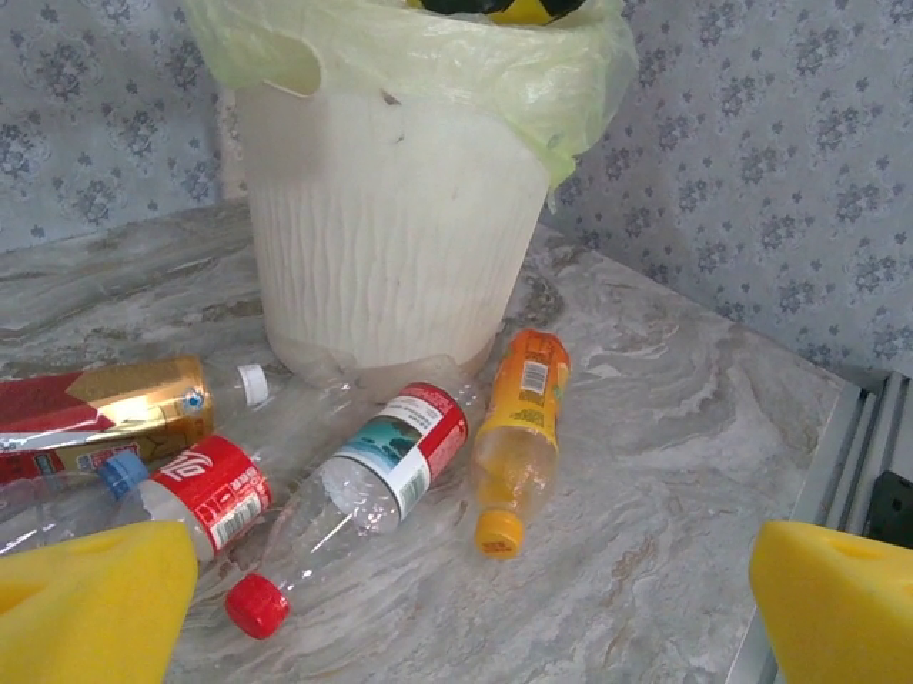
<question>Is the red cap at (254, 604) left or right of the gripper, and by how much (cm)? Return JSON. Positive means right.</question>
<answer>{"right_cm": -11.1}</answer>
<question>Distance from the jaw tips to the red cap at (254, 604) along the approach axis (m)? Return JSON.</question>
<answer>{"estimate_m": 0.132}</answer>
